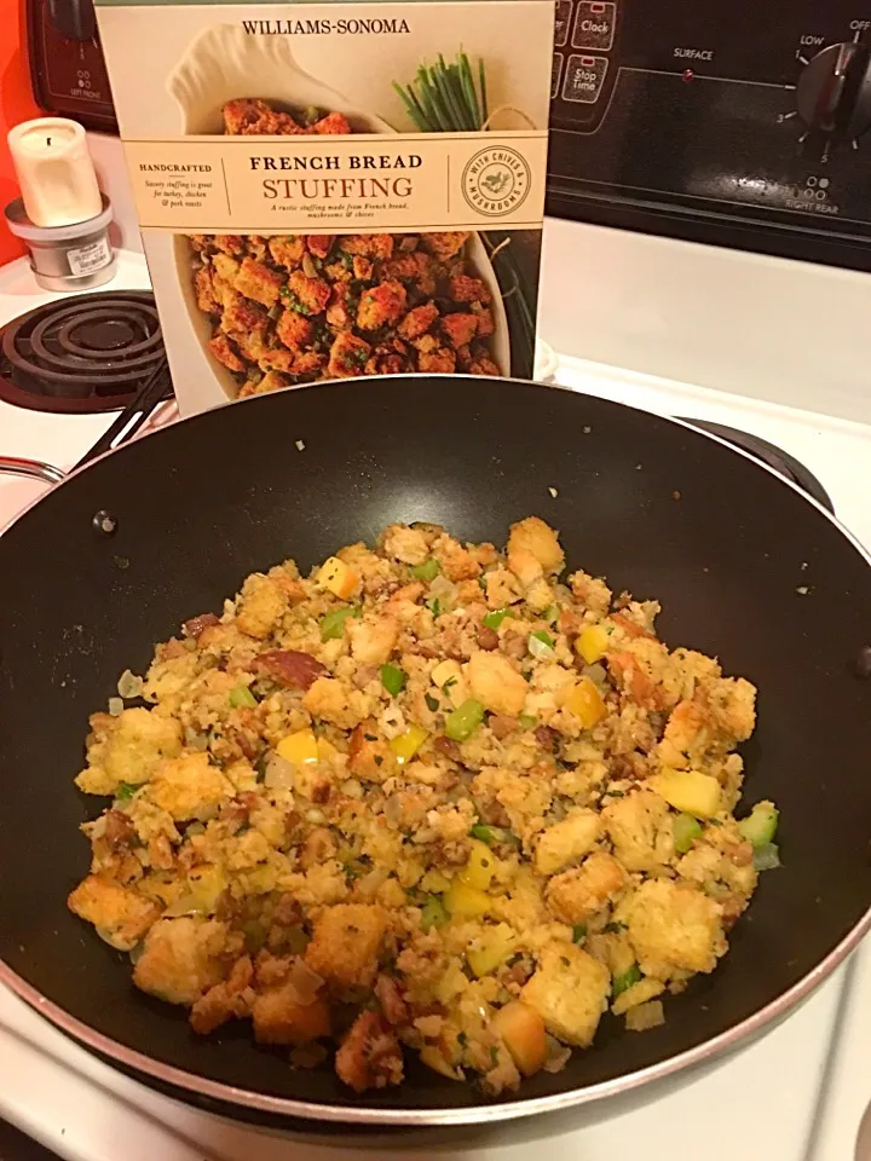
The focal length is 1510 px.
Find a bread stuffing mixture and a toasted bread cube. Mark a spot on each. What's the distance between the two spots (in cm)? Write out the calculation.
Bread stuffing mixture: at (422, 812), depth ~ 51.6 cm
Toasted bread cube: at (127, 749), depth ~ 52.4 cm
Gap in the image plane ~ 10.5 cm
Depth gap = 52.4 - 51.6 = 0.8 cm
Straight-line distance = sqrt(gap in the image plane**2 + depth gap**2) = sqrt(10.5**2 + 0.8**2) = 10.5 cm
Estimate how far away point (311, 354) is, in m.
0.58
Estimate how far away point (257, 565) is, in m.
0.59
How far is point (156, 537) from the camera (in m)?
0.57
